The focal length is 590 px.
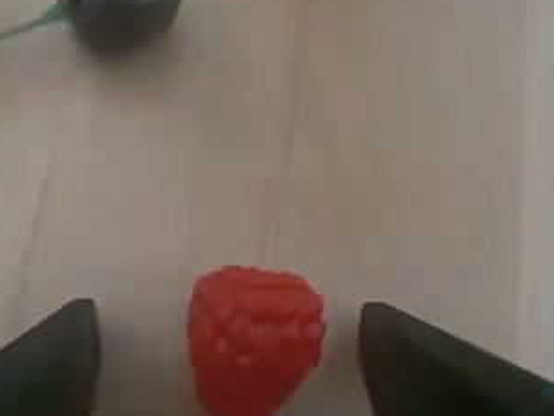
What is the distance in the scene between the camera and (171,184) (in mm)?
95

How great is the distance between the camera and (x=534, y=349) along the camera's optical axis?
106 mm

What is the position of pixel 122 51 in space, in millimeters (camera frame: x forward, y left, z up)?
(101, 27, 27)

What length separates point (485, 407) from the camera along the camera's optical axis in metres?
0.072

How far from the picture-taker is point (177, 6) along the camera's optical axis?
0.367 feet

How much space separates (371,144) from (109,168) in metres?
0.044

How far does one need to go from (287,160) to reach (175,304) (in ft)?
0.097

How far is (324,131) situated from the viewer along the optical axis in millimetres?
104

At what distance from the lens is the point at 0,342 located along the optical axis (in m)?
0.084

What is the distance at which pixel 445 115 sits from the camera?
0.372 feet

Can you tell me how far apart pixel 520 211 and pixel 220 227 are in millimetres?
53

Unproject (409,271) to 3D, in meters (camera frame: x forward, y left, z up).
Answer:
(0.105, -0.022, -0.011)

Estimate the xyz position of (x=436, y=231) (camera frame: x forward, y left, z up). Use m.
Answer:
(0.100, -0.025, -0.004)

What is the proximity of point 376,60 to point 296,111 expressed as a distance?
0.019m

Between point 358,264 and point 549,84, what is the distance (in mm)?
55

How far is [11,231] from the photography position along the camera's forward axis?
88 mm

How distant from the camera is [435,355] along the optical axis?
0.274ft

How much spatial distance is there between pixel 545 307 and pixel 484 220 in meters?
0.017
